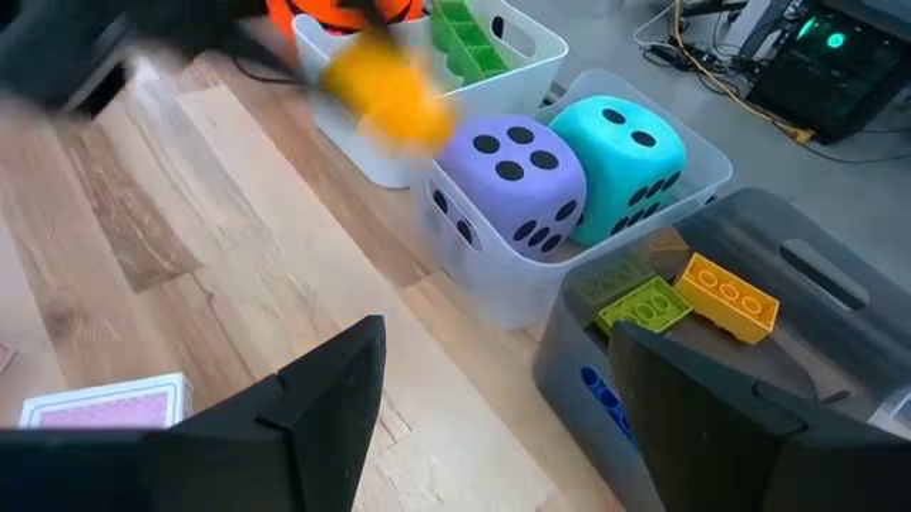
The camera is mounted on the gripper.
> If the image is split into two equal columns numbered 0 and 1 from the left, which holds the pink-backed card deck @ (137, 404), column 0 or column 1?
column 0
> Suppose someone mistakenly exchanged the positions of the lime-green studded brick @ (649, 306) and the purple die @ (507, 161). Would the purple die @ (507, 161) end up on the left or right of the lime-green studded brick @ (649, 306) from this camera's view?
right
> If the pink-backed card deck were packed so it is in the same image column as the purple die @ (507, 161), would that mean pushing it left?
no
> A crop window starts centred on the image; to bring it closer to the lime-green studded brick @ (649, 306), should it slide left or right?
right
